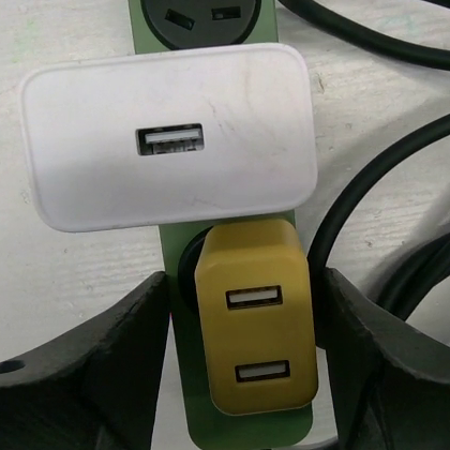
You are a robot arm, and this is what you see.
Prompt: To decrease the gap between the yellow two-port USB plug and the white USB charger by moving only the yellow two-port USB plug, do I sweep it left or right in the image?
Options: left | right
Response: left

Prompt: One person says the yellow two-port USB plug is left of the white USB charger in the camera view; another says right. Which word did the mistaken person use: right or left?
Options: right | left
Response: left

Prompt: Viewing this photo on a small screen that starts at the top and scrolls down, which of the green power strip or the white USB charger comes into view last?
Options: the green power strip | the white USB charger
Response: the white USB charger

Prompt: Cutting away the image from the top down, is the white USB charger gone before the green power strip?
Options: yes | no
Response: no

